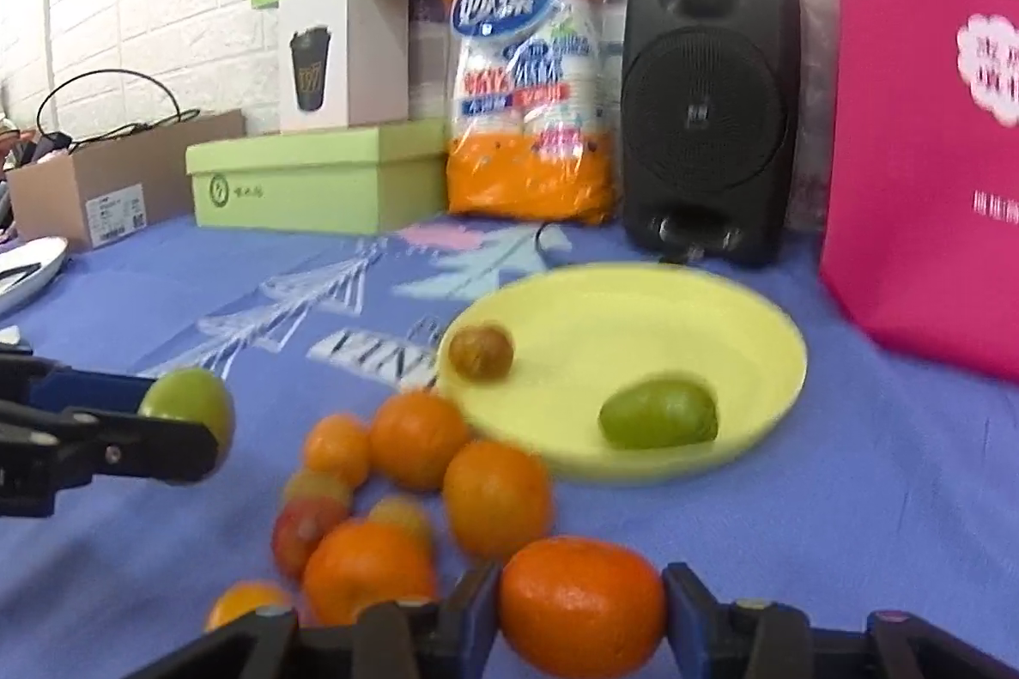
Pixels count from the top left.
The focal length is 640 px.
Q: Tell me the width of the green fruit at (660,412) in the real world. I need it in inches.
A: About 1.2 inches across.
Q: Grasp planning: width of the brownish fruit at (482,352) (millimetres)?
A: Something like 34 millimetres.
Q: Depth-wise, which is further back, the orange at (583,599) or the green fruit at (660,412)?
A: The green fruit is the farther one.
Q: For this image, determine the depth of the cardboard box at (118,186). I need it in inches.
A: The depth is 22.0 inches.
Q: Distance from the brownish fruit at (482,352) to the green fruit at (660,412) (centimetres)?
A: My estimate is 10.6 centimetres.
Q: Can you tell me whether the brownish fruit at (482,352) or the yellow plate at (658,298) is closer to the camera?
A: The brownish fruit is nearer the lens.
